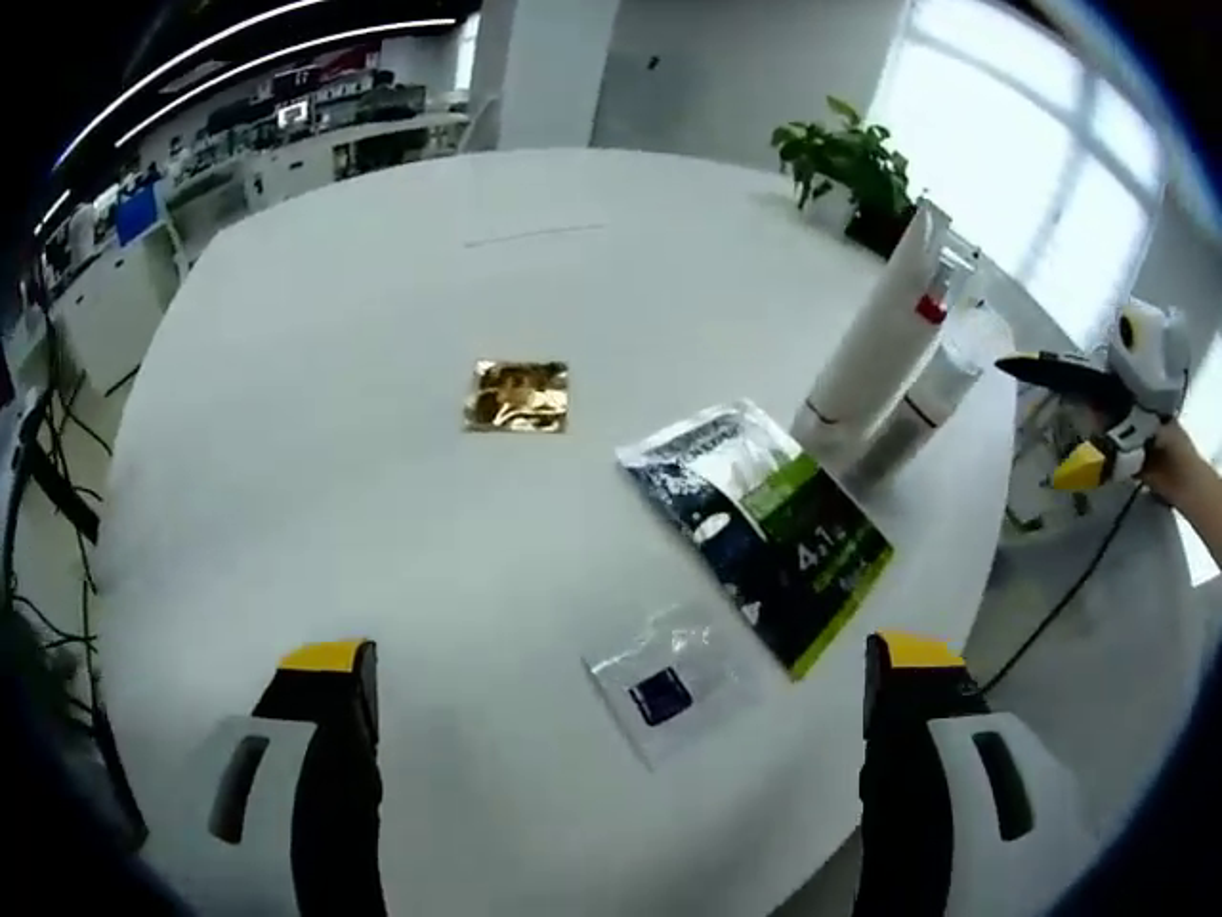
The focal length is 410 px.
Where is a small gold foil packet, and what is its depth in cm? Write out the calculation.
Pixel: (520, 396)
Edge pixels: (468, 397), (568, 397)
Size in the image = 568 - 468 = 100 px
True size ≈ 6.5 cm
Distance from the camera = focal length · true size / size in the image = 410 · 6.5 / 100 = 26.6 cm
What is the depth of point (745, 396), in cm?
29.2
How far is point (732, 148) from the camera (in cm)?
209.2
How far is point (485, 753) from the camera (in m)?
0.13
